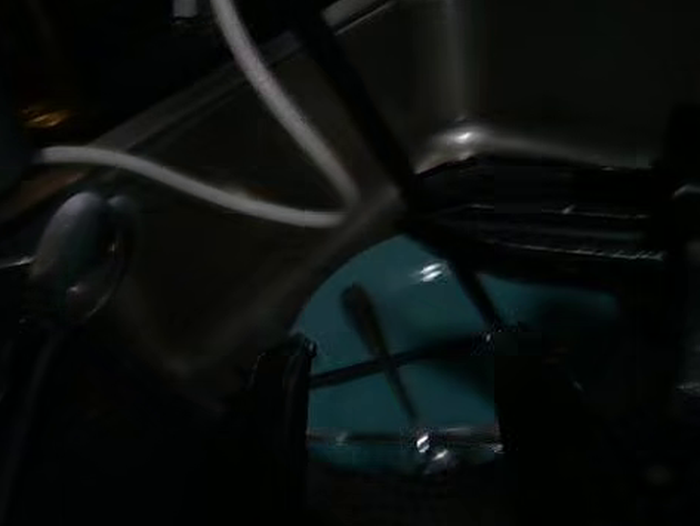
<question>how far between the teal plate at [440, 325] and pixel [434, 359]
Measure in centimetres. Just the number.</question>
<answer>2.8</answer>
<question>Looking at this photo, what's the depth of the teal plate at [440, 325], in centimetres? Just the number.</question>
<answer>39.6</answer>
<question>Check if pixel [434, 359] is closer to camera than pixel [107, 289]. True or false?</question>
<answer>false</answer>
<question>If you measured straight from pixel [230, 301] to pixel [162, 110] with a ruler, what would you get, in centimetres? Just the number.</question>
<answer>15.9</answer>
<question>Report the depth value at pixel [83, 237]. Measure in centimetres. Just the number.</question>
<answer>25.3</answer>
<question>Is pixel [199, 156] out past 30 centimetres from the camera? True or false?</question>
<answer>true</answer>
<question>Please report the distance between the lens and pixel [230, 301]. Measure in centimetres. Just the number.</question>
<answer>48.3</answer>
